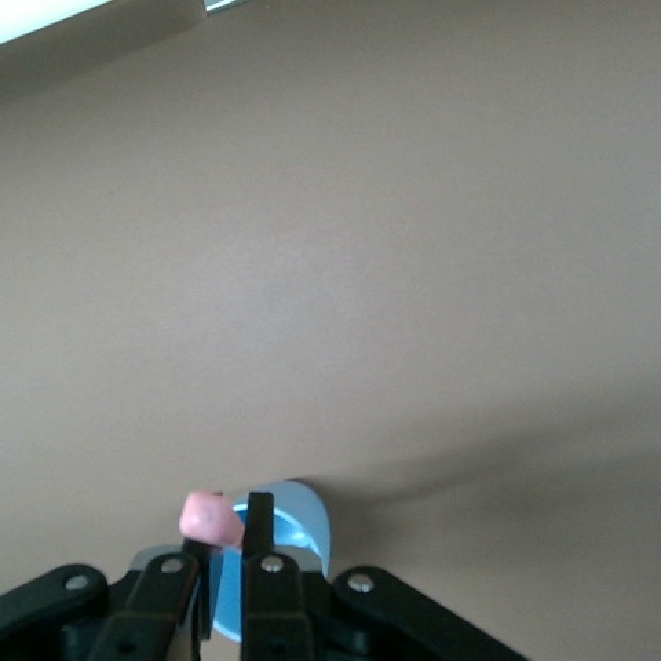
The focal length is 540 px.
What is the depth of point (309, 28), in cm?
40.1
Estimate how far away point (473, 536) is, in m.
0.367
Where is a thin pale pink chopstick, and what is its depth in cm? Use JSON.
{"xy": [211, 517], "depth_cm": 14.0}
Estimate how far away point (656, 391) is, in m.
0.345
